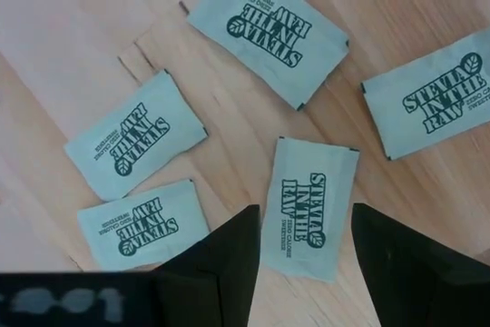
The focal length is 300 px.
A gripper closing on the green-and-white packet @ (151, 130) needs an opening of about 3.2 centimetres.
